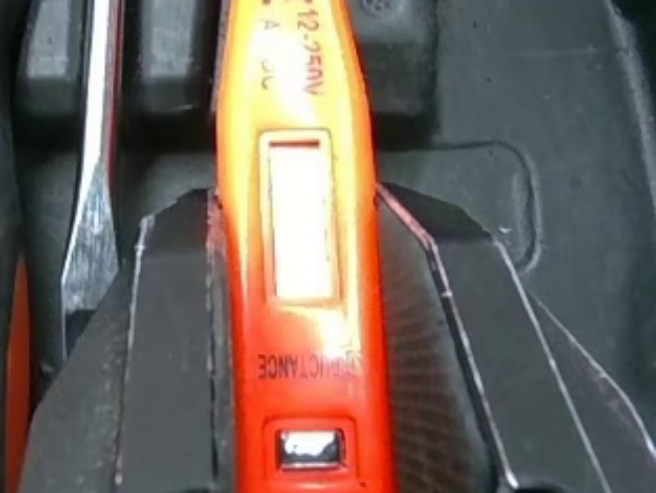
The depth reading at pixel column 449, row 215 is 8.8 centimeters.
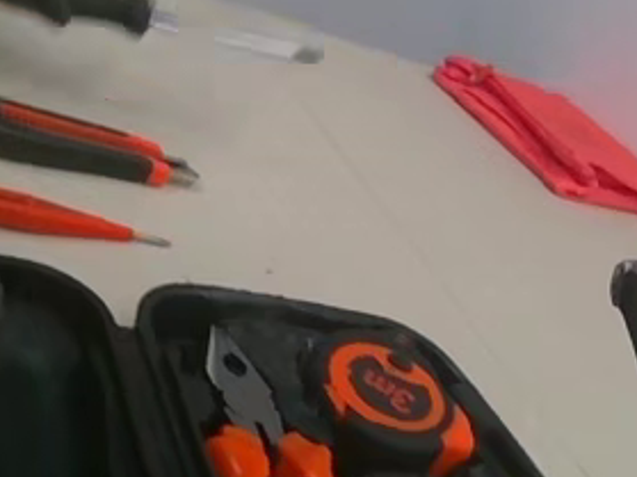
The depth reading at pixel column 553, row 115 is 84.1 centimeters.
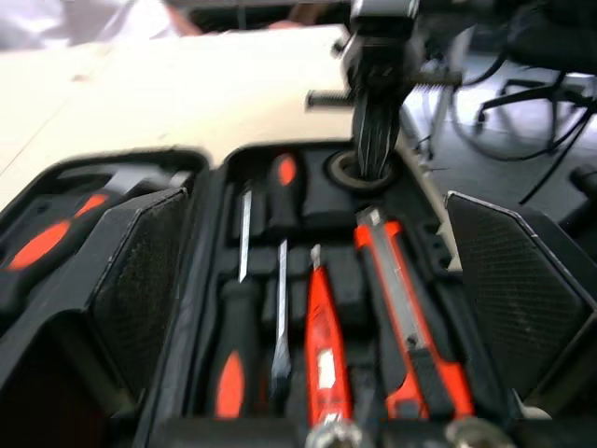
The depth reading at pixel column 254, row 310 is 19.3 centimeters.
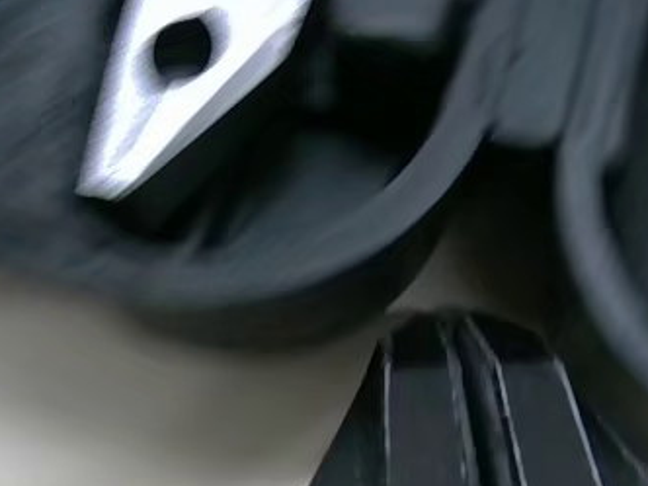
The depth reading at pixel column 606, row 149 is 8.0 centimeters.
